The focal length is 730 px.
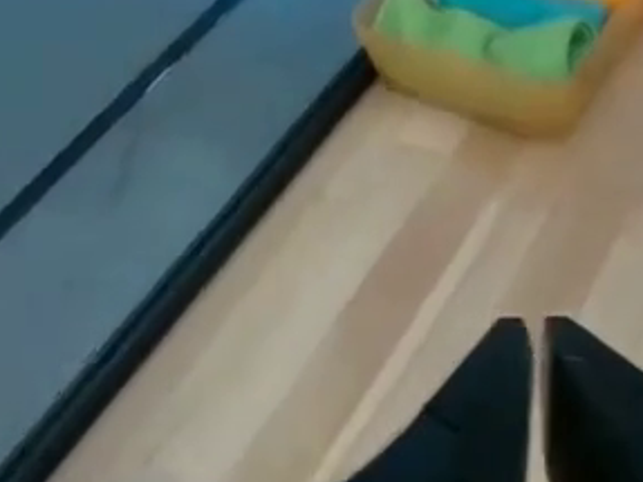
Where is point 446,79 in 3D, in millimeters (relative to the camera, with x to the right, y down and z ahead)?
(96, -122, 542)

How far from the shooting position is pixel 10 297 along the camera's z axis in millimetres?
1796

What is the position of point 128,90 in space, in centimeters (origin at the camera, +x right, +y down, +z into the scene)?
(-51.1, -41.1, 211.0)

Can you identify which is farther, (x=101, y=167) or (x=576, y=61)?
(x=101, y=167)

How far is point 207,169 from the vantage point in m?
1.862

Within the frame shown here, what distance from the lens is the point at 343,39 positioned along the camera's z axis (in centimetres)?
202.4

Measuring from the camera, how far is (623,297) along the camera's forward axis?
43.3 centimetres

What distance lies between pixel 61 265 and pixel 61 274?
0.025m

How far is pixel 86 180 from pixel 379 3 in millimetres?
1517

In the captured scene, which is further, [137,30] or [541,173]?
[137,30]

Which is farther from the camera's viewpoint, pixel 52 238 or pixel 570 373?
pixel 52 238

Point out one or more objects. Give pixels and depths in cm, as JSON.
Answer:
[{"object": "basket", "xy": [509, 99], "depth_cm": 50.7}]

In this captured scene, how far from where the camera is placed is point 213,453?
17.96 inches

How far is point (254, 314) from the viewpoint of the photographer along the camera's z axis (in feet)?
1.657

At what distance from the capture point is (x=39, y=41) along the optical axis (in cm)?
238.1

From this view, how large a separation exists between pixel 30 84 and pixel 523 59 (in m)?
2.036

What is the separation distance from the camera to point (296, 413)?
1.491 feet

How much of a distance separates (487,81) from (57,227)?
1565 mm
